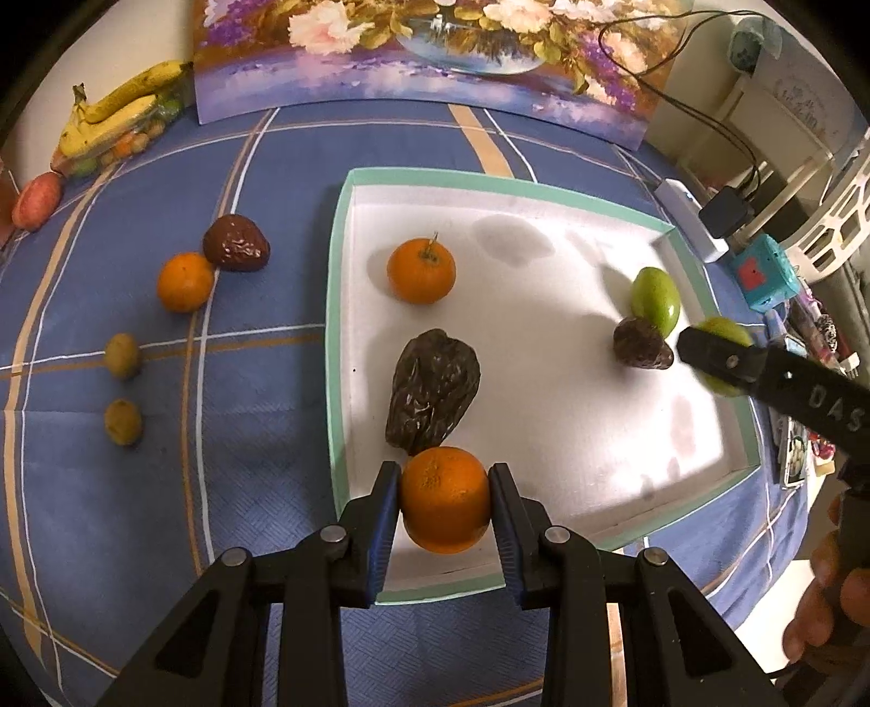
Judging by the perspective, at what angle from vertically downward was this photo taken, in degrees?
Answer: 26
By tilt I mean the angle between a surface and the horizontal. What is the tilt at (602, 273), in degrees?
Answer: 1
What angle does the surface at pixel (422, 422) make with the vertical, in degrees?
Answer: 65
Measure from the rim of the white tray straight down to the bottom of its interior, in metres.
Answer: 0.025
